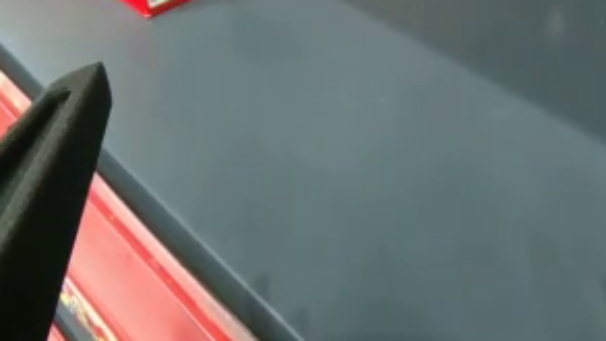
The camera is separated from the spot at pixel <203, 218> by 20.2 centimetres.
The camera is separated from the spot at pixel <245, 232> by 19.8 centimetres.
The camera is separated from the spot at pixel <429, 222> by 19.8 centimetres.
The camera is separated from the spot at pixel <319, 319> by 17.9 centimetres.
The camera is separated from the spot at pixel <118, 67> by 25.1 centimetres.
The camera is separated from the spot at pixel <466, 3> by 27.2 centimetres.
